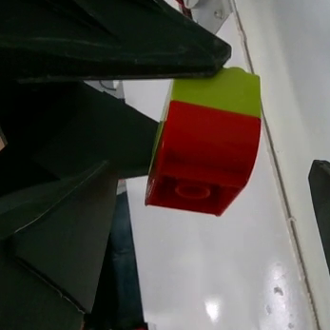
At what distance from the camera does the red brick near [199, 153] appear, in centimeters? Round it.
About 12 cm.

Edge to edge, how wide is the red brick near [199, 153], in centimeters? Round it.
I'd put it at 3 cm.

